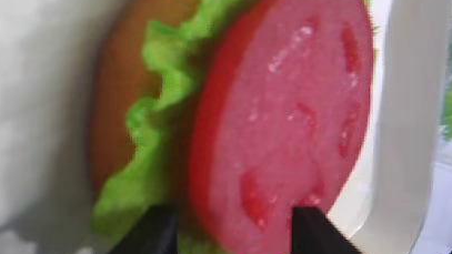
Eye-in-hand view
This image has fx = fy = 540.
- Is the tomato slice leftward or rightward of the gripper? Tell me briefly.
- Pretty sure it's right.
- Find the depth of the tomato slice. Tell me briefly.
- Close to 13.7 centimeters.
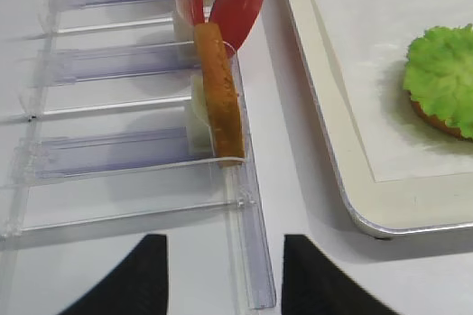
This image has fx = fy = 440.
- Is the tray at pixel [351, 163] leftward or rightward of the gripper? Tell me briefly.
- Pretty sure it's right.
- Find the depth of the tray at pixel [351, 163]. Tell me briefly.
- Close to 33.3 centimeters.
